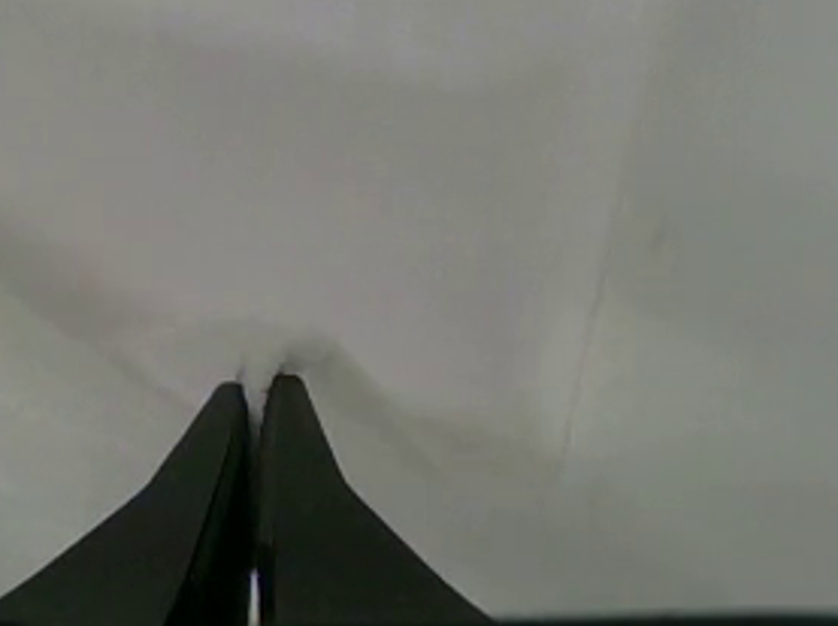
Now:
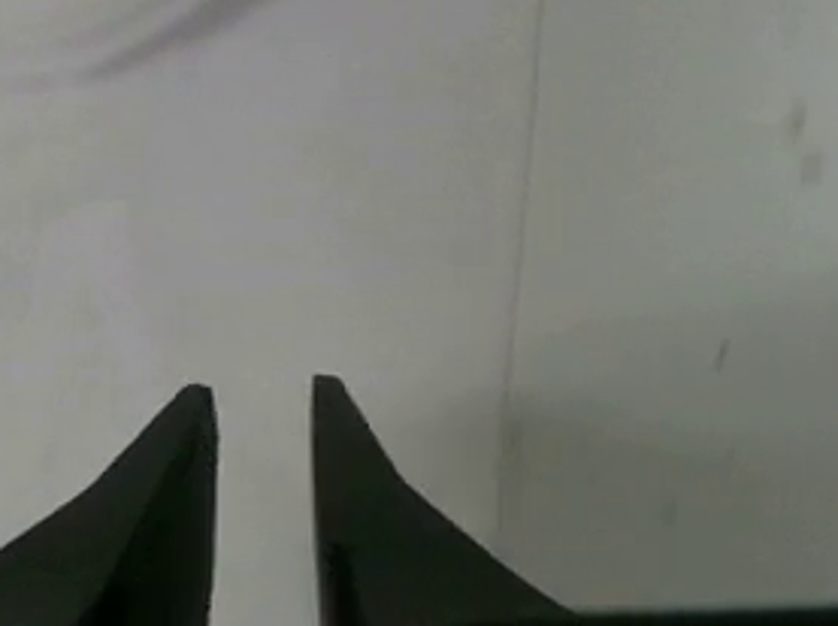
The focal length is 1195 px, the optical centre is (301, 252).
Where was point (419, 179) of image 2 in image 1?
out of view
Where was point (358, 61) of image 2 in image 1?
out of view
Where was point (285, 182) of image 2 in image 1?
out of view
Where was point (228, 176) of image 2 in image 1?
out of view
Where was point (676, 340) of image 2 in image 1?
out of view
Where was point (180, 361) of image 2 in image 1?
out of view
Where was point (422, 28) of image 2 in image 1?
out of view
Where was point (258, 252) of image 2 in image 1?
out of view
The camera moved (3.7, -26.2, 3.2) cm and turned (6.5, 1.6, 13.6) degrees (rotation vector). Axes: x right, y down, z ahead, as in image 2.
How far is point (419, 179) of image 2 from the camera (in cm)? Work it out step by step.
Match in image 1: out of view, so can't triangulate
Depth ≈ 23.8 cm
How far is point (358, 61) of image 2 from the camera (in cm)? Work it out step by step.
Match in image 1: out of view, so can't triangulate
Depth ≈ 24.4 cm
